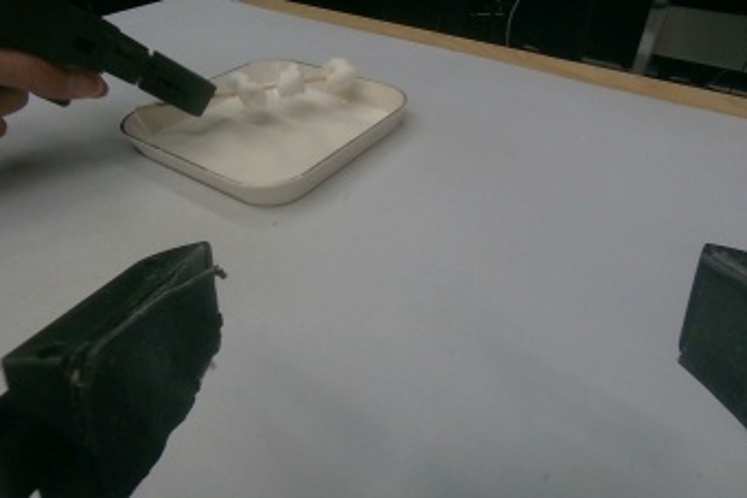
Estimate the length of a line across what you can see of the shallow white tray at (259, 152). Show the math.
Real span ~ 14.3 cm
Edge pixels: (158, 161), (389, 132)
Span in pixels = sqrt((389 - 158)**2 + (161 - 132)**2) = 233 px
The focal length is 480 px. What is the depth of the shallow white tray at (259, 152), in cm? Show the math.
Depth = focal length * real span / span in pixels = 480 * 14.3 / 233 = 29.5 cm
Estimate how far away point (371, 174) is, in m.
0.29
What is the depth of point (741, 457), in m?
0.16
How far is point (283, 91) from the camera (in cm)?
37.0
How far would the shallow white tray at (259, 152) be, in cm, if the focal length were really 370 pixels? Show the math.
Depth = focal length * real span / span in pixels = 370 * 14.3 / 233 = 22.7 cm
